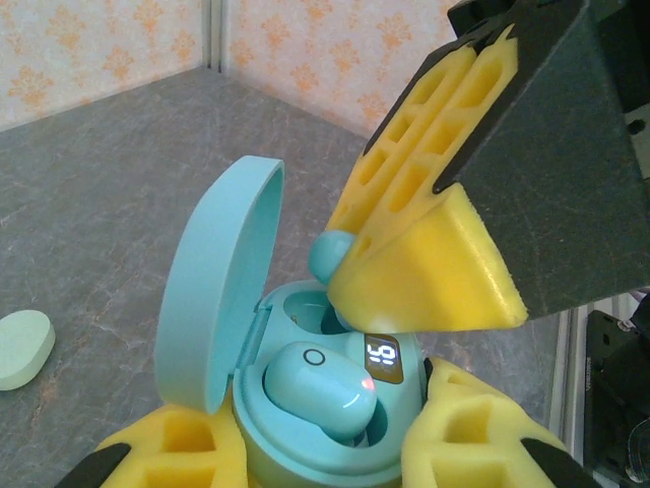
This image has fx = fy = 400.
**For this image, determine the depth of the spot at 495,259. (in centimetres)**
7.4 cm.

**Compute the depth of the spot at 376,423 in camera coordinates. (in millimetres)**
75 mm.

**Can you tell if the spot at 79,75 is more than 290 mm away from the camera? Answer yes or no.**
Yes.

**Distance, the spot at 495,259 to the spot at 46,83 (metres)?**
0.666 m.

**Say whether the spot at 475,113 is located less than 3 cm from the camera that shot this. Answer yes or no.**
No.

